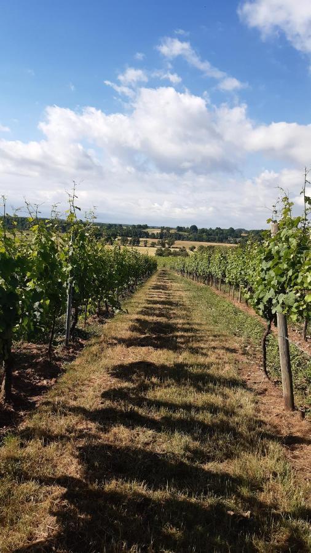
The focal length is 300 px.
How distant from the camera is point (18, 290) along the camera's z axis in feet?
18.3

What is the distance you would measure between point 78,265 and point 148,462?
20.4 ft

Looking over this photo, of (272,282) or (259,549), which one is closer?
(259,549)

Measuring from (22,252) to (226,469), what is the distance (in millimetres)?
5793

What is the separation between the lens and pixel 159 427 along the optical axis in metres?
4.92

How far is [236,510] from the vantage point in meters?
3.41

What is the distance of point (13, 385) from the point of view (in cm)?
612

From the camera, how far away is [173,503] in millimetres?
3445

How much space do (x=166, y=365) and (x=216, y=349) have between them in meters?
2.31

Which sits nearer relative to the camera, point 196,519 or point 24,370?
point 196,519

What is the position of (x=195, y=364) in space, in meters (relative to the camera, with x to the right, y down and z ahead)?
(1.06, 2.35, 7.98)

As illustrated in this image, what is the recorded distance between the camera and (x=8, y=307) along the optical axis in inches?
202

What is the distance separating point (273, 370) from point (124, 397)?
4.27m

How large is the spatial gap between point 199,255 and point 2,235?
117 ft

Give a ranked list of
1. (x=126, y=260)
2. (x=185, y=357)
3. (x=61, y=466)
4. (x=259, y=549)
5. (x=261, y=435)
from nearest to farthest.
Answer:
(x=259, y=549), (x=61, y=466), (x=261, y=435), (x=185, y=357), (x=126, y=260)

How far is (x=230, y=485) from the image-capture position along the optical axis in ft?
12.3

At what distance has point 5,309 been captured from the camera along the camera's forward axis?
510 cm

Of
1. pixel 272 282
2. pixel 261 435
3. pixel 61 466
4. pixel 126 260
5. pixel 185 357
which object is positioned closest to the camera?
pixel 61 466

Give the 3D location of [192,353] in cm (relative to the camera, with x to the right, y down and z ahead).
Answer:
(110, 231, 899)

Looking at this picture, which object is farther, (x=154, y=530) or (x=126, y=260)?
(x=126, y=260)

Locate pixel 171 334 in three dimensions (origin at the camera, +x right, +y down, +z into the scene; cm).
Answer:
(59, 218, 1123)

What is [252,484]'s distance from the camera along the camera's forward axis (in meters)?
3.83

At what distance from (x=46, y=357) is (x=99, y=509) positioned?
4940 mm
